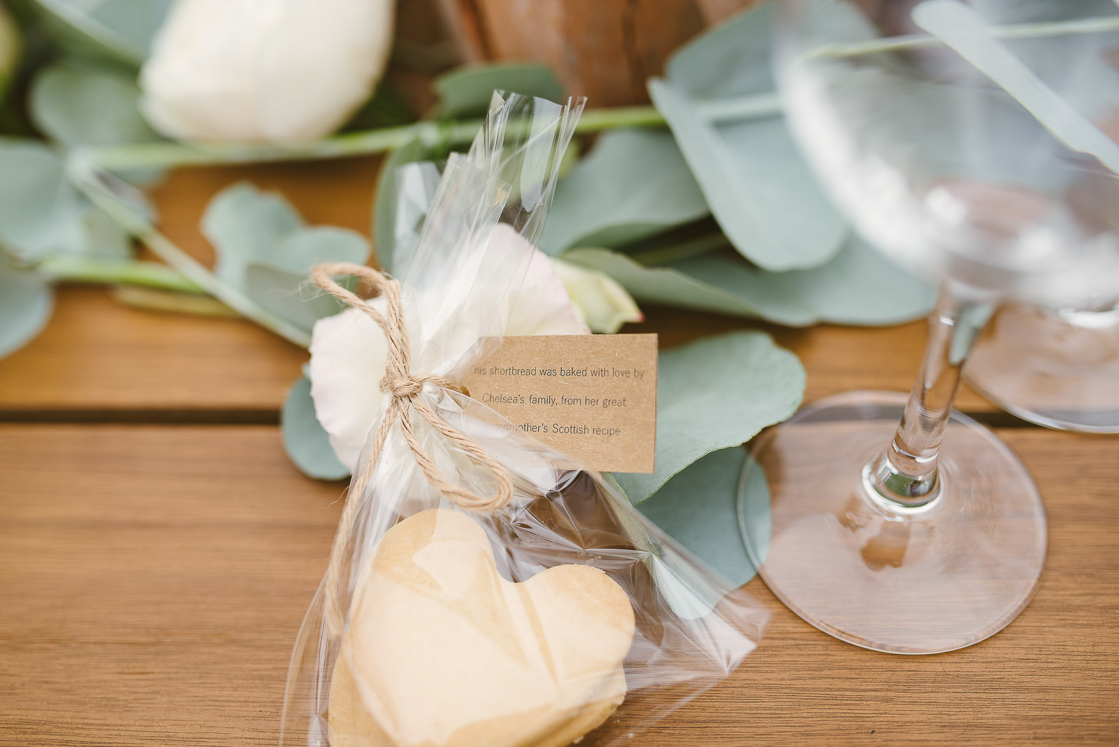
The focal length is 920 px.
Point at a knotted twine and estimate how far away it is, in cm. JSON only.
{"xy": [398, 416], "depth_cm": 19.4}
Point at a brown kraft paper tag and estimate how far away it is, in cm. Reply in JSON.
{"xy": [576, 395], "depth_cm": 19.5}
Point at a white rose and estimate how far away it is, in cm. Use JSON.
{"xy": [368, 351], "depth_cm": 20.1}
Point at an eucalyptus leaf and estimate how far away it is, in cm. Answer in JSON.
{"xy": [774, 293], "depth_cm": 26.2}
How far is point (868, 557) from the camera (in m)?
0.213
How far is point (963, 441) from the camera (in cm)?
23.6
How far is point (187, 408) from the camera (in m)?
0.266
